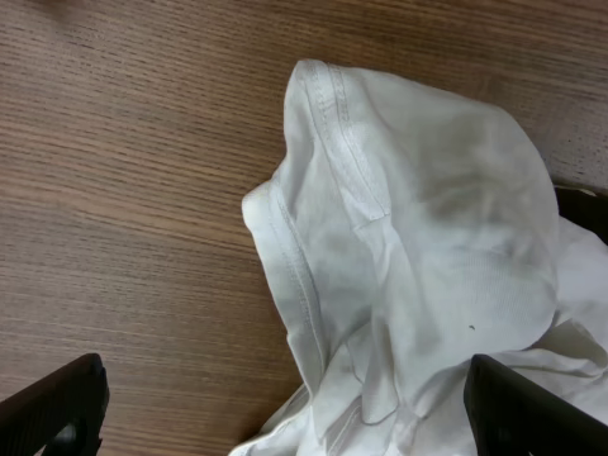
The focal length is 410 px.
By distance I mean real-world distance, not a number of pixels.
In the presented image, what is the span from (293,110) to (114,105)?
7.2cm

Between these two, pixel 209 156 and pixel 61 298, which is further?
pixel 61 298

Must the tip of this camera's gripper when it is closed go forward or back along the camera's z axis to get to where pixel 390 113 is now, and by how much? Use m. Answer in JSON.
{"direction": "forward", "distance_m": 0.061}

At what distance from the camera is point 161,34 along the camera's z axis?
0.153 meters

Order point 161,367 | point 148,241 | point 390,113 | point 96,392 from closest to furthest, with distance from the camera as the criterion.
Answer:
point 96,392 < point 390,113 < point 148,241 < point 161,367

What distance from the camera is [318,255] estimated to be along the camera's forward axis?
6.92 inches

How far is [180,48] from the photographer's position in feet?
0.510

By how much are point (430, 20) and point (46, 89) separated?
152mm

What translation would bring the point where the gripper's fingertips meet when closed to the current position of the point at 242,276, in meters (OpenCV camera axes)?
(-0.025, -0.011, 0.100)

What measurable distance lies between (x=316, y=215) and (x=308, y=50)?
2.57 inches

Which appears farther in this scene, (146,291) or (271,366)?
(271,366)

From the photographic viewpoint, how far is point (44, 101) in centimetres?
15.9

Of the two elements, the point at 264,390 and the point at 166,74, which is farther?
the point at 264,390

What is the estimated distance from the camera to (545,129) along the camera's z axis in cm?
17.8

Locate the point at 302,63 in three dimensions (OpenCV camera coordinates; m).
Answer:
(-0.001, -0.063, 0.157)

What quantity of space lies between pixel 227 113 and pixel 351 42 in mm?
56

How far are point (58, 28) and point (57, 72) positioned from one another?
0.053 ft

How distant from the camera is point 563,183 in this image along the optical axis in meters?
0.189

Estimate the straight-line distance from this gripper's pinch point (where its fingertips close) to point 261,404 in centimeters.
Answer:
14.7

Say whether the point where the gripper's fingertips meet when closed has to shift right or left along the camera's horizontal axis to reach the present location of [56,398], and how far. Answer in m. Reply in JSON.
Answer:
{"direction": "left", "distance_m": 0.041}

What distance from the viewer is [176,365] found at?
0.695 ft

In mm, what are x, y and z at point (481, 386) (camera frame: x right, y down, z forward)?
(38, 34, 89)

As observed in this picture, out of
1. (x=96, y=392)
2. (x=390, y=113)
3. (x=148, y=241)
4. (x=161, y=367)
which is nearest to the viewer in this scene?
(x=96, y=392)

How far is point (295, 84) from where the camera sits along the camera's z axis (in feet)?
0.519

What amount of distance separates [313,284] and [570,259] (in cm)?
11.2

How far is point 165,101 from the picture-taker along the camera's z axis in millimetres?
162

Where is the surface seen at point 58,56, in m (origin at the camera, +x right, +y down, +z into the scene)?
(-0.094, -0.066, 0.153)
